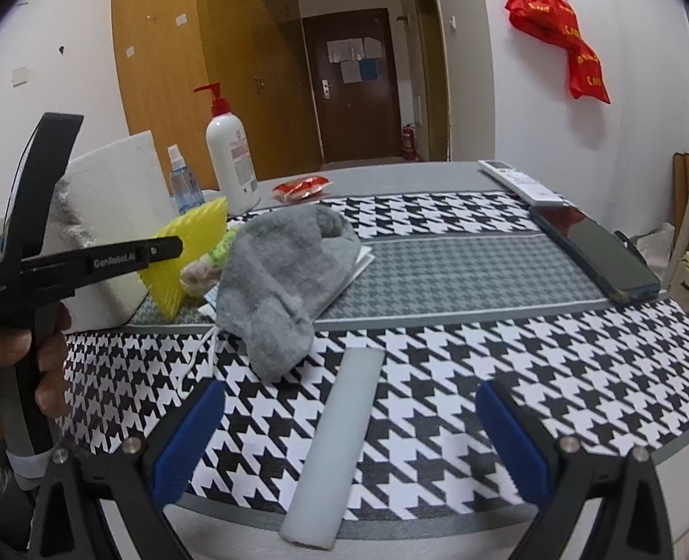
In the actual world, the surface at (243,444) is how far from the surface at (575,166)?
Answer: About 161.7 cm
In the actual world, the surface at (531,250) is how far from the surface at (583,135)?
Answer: About 136.9 cm
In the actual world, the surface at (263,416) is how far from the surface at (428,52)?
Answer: About 285.5 cm
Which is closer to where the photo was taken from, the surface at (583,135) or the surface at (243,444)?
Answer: The surface at (243,444)
